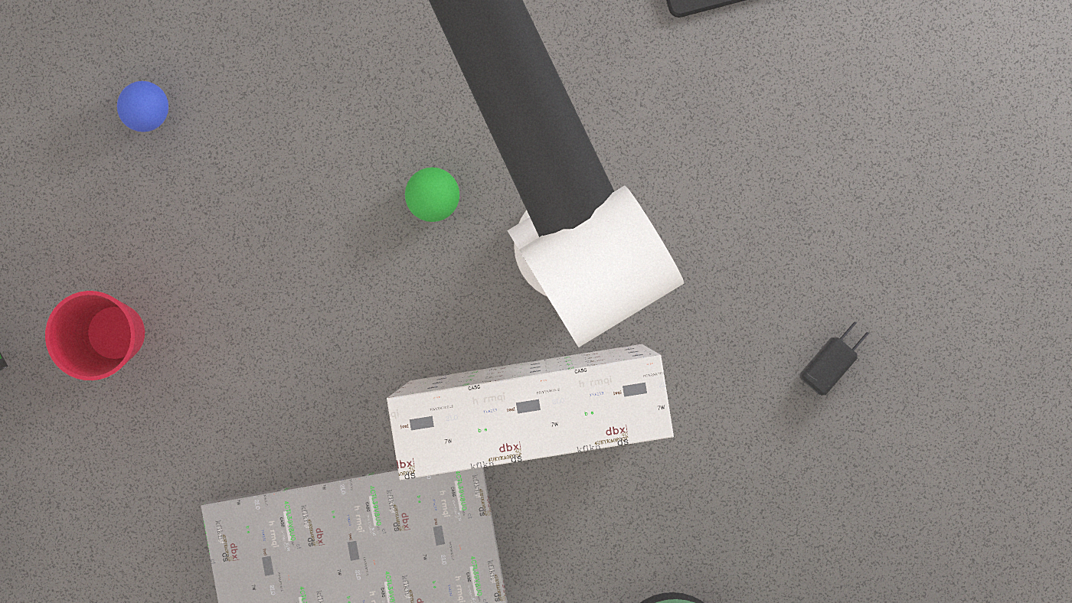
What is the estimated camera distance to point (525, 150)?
1.31 m

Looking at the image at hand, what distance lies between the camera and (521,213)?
1770 millimetres

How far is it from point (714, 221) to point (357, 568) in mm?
391

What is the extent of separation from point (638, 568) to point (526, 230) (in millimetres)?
302

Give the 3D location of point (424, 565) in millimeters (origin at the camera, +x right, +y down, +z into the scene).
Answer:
(-87, 206, 1745)

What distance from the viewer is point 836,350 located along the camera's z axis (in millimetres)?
1745

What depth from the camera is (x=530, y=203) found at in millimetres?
1311

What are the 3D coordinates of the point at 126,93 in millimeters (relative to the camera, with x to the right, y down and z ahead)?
(-318, -161, 1734)

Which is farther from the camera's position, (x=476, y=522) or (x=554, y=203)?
(x=476, y=522)

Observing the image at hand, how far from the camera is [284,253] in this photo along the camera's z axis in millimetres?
1770

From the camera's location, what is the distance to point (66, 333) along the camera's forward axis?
5.614 feet

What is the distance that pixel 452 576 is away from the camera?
174.5 centimetres

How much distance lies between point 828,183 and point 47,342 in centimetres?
61.7

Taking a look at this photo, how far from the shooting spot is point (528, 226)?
1658 mm

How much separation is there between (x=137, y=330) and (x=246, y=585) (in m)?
0.22
